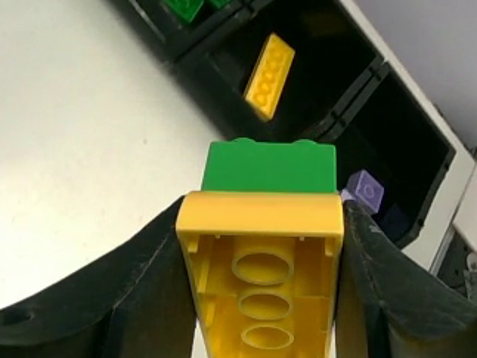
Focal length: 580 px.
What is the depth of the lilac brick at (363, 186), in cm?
58.0
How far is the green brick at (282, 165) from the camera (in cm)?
13.4
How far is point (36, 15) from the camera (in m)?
0.429
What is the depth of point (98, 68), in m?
0.445
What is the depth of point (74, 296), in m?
0.084
